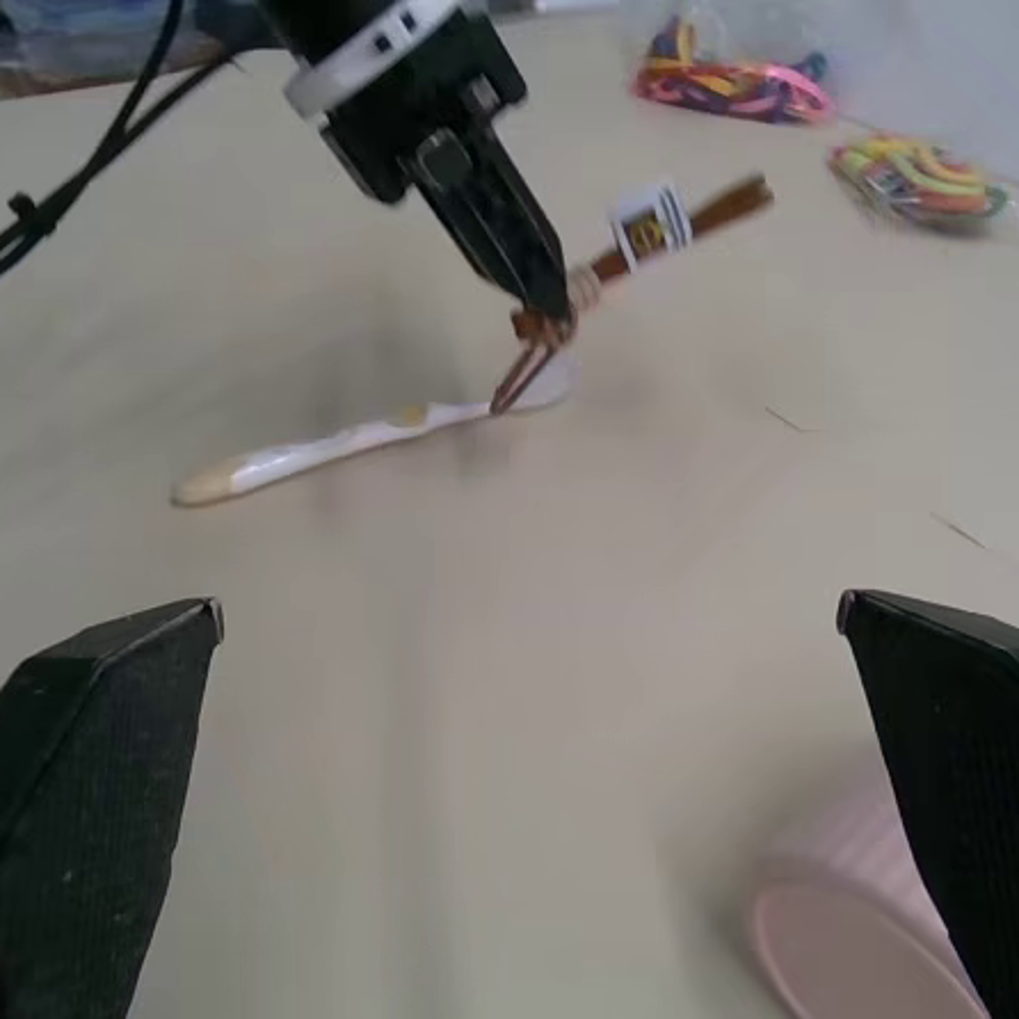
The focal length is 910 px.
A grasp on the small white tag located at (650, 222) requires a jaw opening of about 2.8cm.
